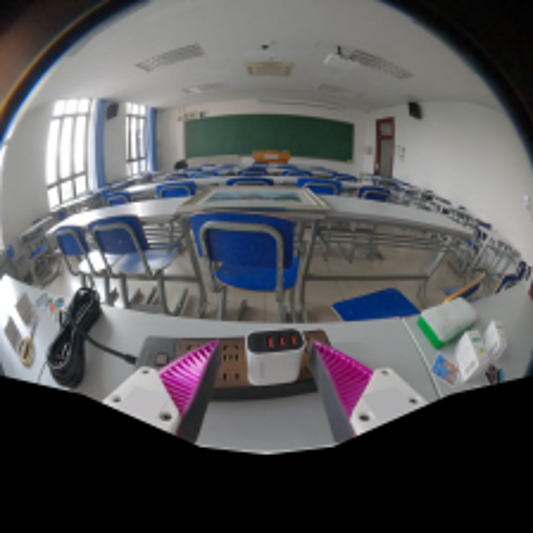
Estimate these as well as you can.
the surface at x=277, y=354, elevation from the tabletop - 7.8 cm
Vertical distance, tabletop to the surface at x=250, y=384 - 3.1 cm
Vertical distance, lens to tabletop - 22.1 cm
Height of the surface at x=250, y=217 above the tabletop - 2.2 cm
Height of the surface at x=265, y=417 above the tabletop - 0.0 cm
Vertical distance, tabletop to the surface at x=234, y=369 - 3.1 cm
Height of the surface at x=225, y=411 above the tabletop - 0.0 cm
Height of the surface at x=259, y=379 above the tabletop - 4.2 cm
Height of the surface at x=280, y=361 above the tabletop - 7.0 cm
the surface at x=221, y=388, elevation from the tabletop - 2.8 cm
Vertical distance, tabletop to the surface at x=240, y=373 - 3.1 cm
